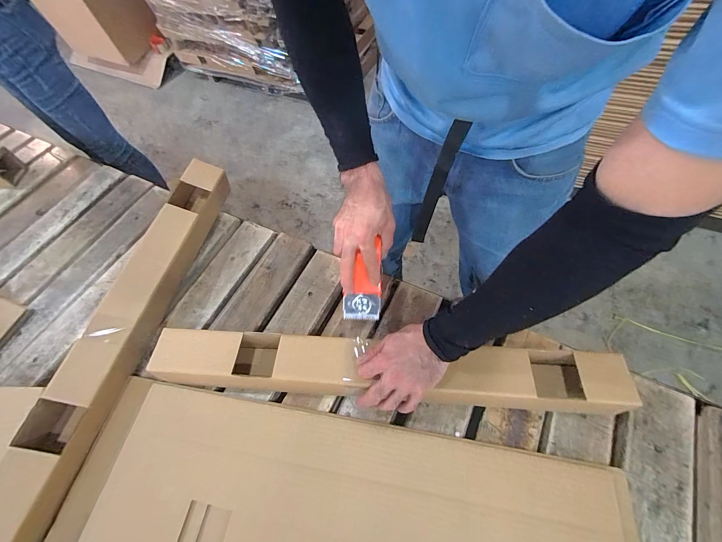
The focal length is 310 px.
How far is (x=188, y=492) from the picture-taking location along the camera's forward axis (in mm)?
444

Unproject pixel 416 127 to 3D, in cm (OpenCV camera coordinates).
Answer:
(8.7, -22.4, 47.7)

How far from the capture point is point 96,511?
0.437 metres

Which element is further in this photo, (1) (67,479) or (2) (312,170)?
(2) (312,170)

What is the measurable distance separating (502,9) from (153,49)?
102.18 inches

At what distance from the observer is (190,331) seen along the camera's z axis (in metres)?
0.508

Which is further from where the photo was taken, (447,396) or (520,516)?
(447,396)

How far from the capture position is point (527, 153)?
0.424m

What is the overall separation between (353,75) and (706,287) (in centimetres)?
147.4

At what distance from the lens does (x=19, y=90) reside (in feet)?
2.914

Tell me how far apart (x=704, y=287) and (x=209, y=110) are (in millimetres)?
2493

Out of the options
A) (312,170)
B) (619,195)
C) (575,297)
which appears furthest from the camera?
(312,170)

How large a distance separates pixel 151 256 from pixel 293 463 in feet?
1.468

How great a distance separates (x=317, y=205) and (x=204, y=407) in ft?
3.618

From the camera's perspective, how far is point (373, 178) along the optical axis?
1.380 feet

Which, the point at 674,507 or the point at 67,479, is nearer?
the point at 674,507

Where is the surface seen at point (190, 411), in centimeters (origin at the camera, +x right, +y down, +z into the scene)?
(-27.8, 22.8, 49.7)

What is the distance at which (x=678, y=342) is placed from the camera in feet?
3.308

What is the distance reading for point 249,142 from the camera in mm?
1701

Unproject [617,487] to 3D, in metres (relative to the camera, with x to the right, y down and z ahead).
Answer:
(0.335, 0.282, 0.398)

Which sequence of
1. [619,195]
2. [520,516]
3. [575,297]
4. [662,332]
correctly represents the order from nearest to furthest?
[619,195], [575,297], [520,516], [662,332]

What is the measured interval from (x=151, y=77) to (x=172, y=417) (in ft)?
7.723

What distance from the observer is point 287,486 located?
43.7 centimetres
